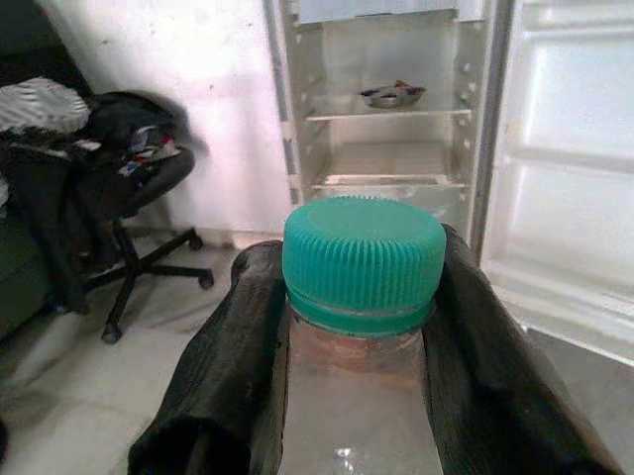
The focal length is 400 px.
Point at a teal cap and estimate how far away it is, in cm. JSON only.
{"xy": [363, 260], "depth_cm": 6.2}
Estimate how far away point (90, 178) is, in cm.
98.9
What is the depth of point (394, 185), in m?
0.935
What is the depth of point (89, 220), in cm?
97.6
